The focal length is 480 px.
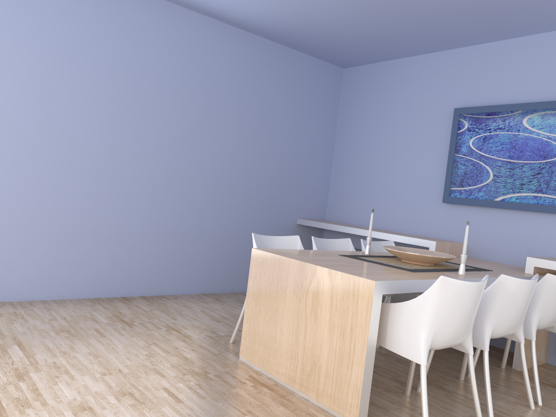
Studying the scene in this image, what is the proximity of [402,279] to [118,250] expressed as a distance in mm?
2739

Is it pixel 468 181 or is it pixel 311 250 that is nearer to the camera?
pixel 311 250

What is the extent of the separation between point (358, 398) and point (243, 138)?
10.6 ft

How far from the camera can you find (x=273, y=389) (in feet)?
8.75

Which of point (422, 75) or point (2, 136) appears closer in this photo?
point (2, 136)

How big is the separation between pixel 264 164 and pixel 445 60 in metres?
2.10

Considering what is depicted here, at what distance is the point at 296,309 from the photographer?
270 cm

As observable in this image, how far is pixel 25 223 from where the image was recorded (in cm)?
378

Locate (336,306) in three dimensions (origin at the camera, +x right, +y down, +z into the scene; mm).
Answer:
(300, 504, 2475)

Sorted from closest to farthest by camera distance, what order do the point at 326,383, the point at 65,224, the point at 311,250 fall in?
the point at 326,383 → the point at 311,250 → the point at 65,224

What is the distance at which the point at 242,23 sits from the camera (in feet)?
15.3

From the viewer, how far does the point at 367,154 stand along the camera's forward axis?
5.44m

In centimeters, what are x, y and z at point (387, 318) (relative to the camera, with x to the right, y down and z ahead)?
(55, 55, 241)

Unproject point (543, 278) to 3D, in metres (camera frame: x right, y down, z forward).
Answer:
(1.64, 0.43, 2.98)

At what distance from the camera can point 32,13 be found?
12.1ft

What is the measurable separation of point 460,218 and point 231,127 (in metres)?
2.40

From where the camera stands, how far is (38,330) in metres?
3.18

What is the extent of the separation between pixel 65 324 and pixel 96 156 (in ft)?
4.73

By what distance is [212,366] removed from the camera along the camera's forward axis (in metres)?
2.90

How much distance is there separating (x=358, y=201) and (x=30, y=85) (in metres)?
3.45

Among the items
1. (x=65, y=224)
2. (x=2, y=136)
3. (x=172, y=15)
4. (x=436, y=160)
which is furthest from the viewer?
(x=436, y=160)

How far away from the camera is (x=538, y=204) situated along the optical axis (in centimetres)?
391

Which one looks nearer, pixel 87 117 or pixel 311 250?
pixel 311 250
